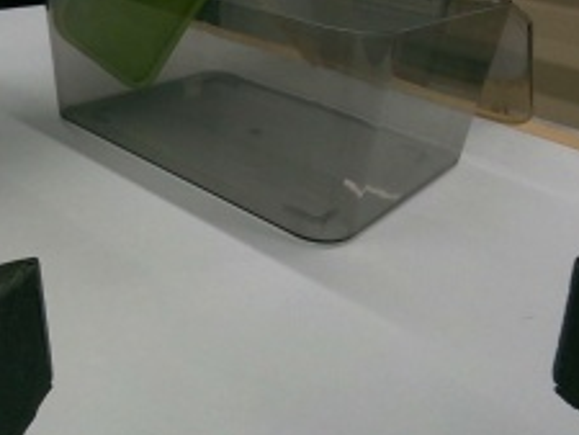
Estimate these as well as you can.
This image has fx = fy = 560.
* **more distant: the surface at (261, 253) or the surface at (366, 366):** The surface at (261, 253)
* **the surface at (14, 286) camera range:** 7.6 centimetres
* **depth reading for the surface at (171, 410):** 17.5 centimetres
